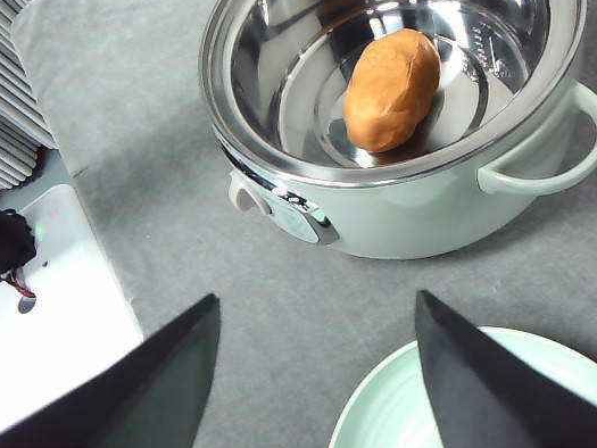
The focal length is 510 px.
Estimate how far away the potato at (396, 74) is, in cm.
35.1
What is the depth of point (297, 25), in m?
0.417
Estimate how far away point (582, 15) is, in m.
0.274
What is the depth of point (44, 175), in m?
1.633
